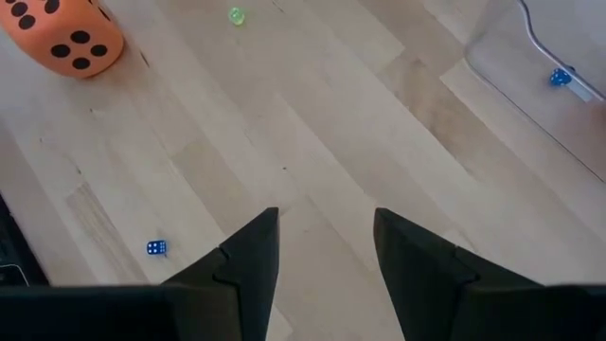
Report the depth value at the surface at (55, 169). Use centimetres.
The depth is 36.1 cm.
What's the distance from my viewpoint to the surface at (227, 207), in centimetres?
It's 32.8 cm away.
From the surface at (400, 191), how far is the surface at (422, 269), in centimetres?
Looks like 24.9 cm.
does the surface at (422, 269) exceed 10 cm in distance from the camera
no
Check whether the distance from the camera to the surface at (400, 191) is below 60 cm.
yes
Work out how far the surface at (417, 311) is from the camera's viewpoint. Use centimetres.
It's roughly 7.7 cm from the lens.
